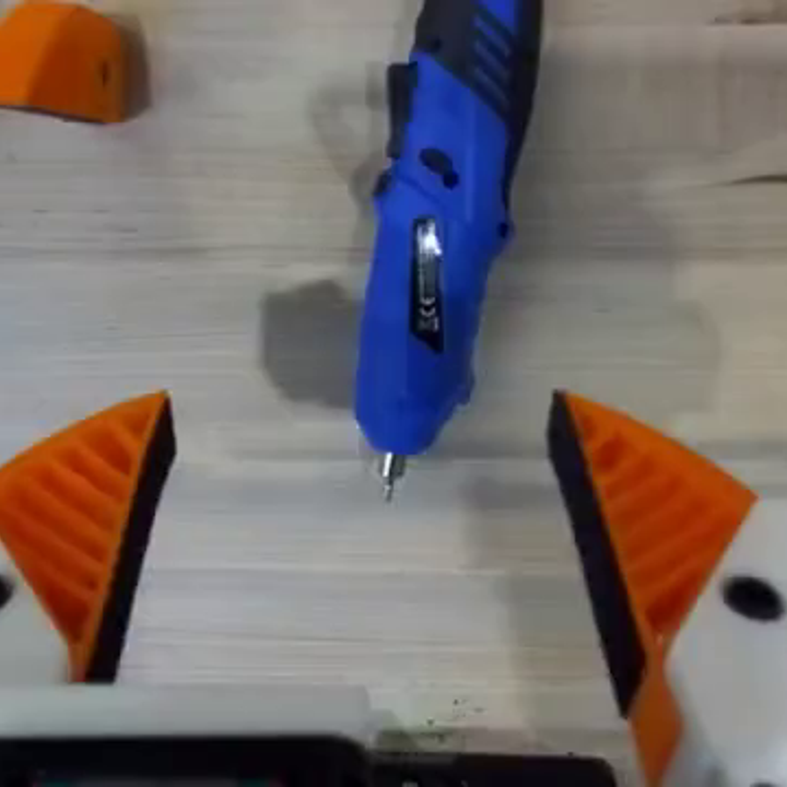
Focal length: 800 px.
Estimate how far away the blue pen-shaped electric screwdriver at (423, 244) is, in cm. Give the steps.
Real size ≈ 4.9 cm
Endpoints: (376, 239), (502, 253)
Size in pixels = sqrt((502 - 376)^2 + (253 - 239)^2) = 127 px
Distance from the camera = focal length * real size / size in pixels = 800 * 4.9 / 127 = 30.9 cm
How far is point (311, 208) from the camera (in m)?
0.336
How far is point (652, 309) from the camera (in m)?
0.340
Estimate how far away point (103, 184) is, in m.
0.338
